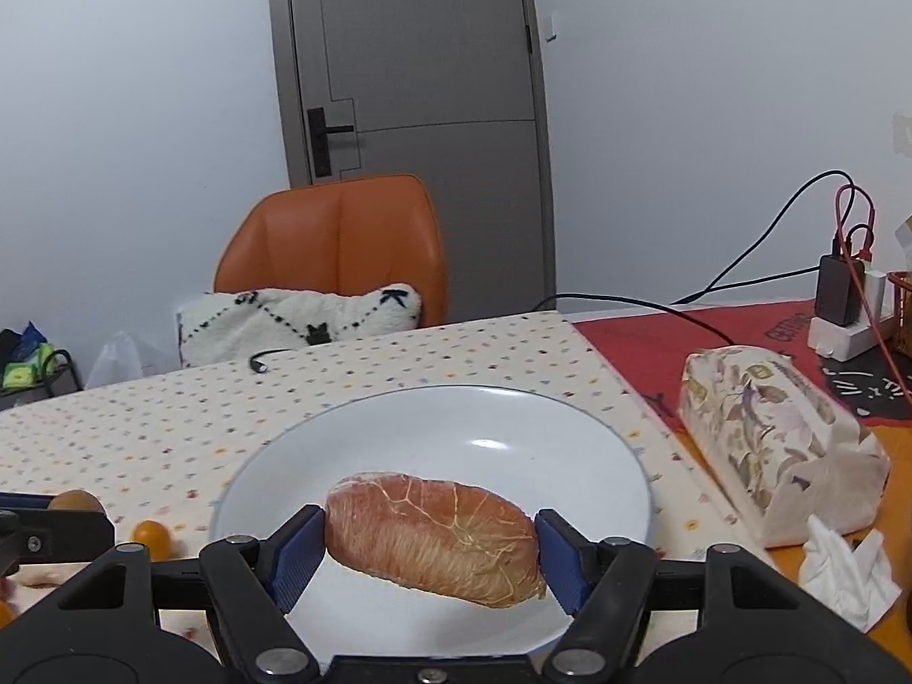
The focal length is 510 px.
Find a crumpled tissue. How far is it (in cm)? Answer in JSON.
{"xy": [848, 568], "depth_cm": 14.6}
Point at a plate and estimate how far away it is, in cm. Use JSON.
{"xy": [485, 422], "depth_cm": 30.7}
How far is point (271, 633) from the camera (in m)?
0.062
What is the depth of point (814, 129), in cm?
53.6
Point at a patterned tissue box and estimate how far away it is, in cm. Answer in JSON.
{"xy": [776, 443], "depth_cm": 20.3}
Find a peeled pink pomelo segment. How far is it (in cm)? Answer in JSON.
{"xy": [438, 548], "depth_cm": 12.3}
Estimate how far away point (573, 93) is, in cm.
132.0
